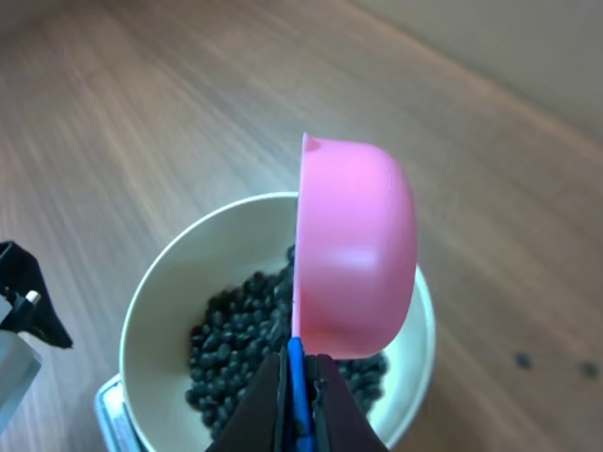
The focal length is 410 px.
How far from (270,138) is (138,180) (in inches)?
5.87

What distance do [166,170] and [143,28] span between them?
1.044 feet

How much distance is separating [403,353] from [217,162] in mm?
284

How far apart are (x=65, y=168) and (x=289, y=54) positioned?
304 mm

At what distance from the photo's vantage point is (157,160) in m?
0.451

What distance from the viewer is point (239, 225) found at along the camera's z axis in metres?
0.272

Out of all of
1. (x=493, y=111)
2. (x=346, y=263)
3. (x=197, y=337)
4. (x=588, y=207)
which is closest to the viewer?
(x=346, y=263)

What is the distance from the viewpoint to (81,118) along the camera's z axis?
1.697 feet

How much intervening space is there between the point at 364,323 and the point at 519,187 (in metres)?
0.301

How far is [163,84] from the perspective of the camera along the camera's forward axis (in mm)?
528

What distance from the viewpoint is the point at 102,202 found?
16.89 inches

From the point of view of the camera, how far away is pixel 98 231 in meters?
0.408

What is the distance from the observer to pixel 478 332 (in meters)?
0.295

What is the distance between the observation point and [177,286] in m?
0.262

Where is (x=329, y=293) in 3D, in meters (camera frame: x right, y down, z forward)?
(0.008, 0.019, 0.114)

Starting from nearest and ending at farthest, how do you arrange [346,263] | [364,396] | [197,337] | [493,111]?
[346,263]
[364,396]
[197,337]
[493,111]

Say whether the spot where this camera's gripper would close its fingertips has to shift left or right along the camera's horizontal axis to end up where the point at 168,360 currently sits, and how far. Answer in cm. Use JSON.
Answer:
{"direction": "left", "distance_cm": 8.1}

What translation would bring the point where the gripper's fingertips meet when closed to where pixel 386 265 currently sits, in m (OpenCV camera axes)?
(0.024, -0.023, 0.020)

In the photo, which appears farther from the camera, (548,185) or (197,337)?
(548,185)

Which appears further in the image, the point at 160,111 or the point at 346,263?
the point at 160,111

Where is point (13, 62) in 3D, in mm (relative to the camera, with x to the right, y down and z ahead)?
(-450, -256, 629)

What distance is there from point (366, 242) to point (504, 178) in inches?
11.84

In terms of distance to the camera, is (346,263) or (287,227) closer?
(346,263)

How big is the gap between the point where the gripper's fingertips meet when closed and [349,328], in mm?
27

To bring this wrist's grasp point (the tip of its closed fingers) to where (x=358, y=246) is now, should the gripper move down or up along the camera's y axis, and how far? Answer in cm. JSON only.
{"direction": "up", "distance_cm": 2.9}

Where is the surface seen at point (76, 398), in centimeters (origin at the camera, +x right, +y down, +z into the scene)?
(-17.7, 13.6, 31.7)

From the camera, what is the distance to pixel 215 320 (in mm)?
270
